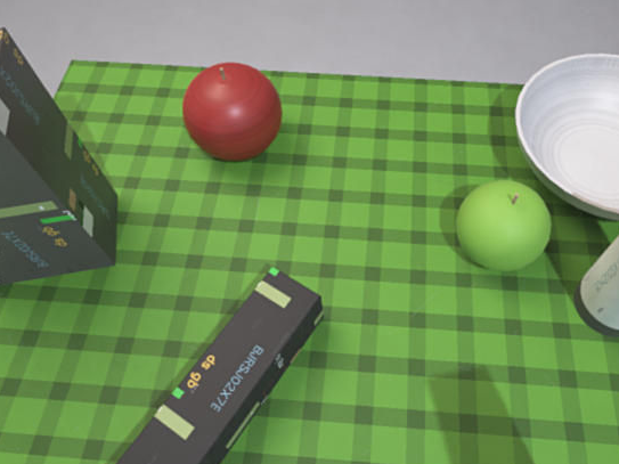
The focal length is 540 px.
Estimate the camera's range to the bowl at (618, 133). (Unit: mm) No need to be exact.
457 mm
Ranking the surface at (277, 82) and the surface at (586, 170) by distance from the camera, which comes out farther?
the surface at (277, 82)
How far into the scene is the surface at (27, 86), counting from the camera? (Unit: mm) No need to be exact.
333 mm
Need depth of the surface at (91, 233) from the camera. (Unit: mm) No need to be exact.
394 mm
Is it more than 660 mm from the camera to the surface at (588, 76)? Yes or no?
no
Work out how far the surface at (115, 247) is from the camera's viewpoint. (Unit: mm) No need to be exact.
438 mm
How far is the surface at (91, 233) to the surface at (27, 86)? (Unit: mm) No need to be exact.
107 mm
What depth does the camera see the surface at (542, 154) at? (Unit: mm) No need to be exact.
447 mm
